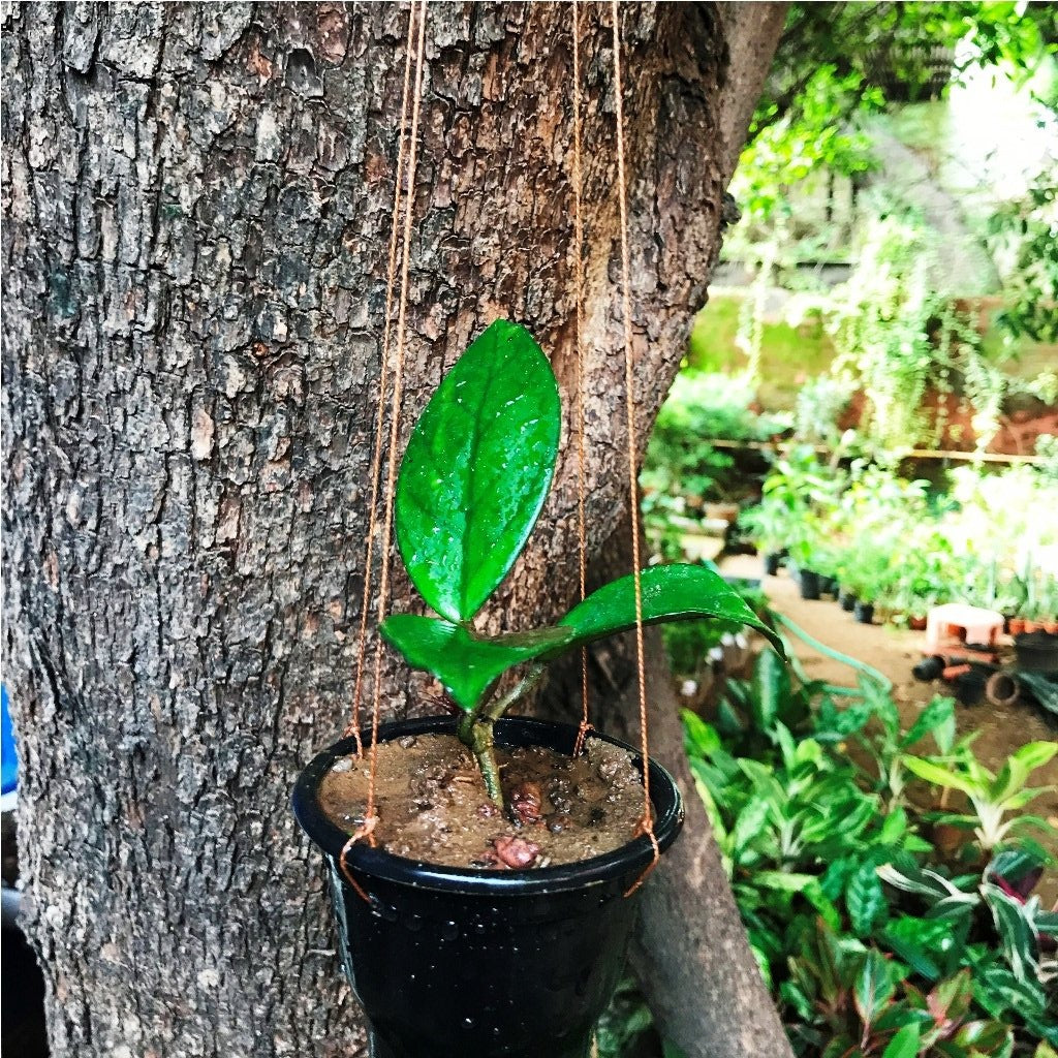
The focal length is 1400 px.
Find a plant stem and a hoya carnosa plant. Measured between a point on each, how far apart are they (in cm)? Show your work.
Plant stem: pixel (484, 732), depth ≈ 47.7 cm
Hoya carnosa plant: pixel (492, 527), depth ≈ 46.6 cm
Gap across the image ≈ 7.0 cm
Depth gap = 47.7 - 46.6 = 1.1 cm
Total distance = sqrt(gap across the image^2 + depth gap^2) = sqrt(7.0^2 + 1.1^2) = 7.1 cm
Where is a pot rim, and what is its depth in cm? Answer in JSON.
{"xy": [488, 878], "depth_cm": 41.5}
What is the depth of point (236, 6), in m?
0.536
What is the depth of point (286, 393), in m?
0.576
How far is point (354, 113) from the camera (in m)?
0.553
